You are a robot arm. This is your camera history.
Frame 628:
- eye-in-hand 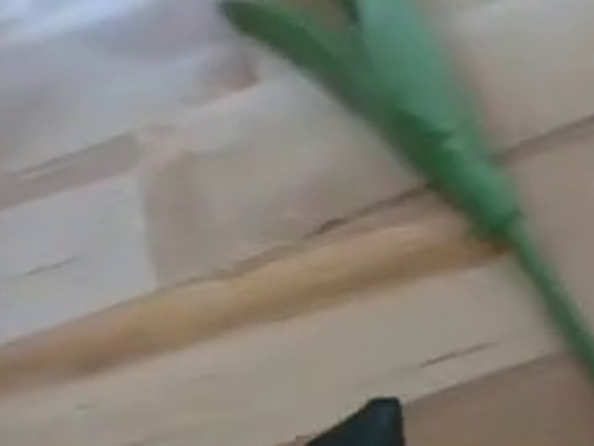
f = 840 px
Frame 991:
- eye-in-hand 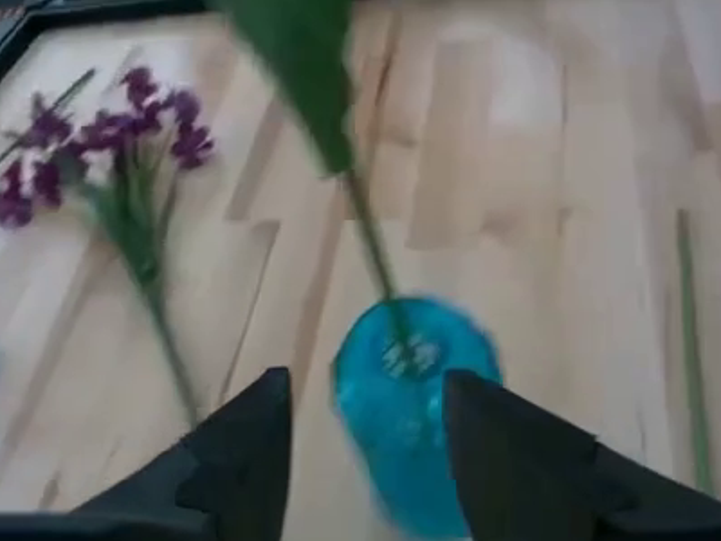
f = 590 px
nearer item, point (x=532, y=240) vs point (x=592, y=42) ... Point (x=532, y=240)
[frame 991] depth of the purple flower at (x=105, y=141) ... 17.0 in
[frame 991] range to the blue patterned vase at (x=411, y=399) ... 6.6 in
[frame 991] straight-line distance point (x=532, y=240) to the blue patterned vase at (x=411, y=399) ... 8.3 in
